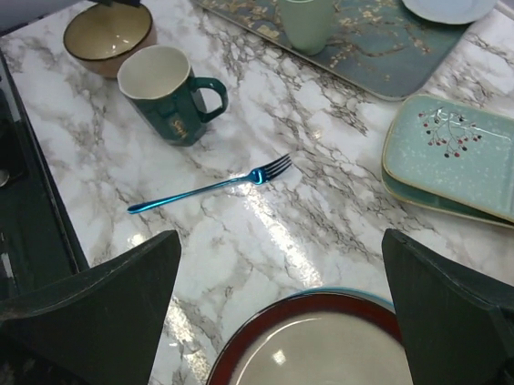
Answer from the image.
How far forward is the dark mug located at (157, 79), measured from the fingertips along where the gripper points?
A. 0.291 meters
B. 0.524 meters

A. 0.291 meters

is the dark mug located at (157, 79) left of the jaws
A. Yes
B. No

A. Yes

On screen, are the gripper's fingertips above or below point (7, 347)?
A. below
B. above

B. above

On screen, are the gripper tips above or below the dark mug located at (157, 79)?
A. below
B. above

A. below

